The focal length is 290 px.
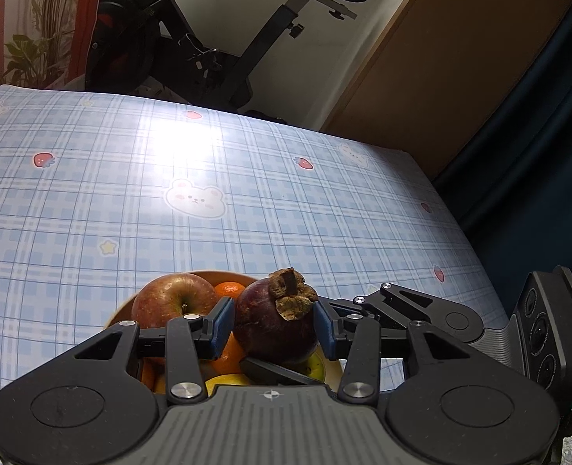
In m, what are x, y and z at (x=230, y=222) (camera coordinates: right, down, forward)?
(-0.057, -0.010, 0.298)

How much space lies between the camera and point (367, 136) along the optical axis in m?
0.650

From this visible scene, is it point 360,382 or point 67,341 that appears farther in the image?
point 67,341

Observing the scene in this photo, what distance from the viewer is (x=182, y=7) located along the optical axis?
896mm

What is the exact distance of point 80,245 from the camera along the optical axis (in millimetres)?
208

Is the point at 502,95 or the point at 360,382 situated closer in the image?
the point at 360,382

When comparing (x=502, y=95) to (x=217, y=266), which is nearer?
(x=217, y=266)

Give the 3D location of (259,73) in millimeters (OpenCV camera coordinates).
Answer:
(-111, -697, 1150)

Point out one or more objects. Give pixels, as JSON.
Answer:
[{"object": "fruit bowl", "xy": [122, 314]}]

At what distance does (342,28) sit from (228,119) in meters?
0.904

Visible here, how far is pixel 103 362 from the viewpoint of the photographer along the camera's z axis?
6.2cm

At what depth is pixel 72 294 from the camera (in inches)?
7.18

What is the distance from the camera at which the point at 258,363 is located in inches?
5.75

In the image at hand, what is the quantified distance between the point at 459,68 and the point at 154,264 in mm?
670

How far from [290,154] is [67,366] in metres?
0.400

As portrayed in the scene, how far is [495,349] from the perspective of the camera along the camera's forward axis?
137 millimetres

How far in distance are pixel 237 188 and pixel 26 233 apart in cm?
23.4

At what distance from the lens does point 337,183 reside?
42.6 centimetres
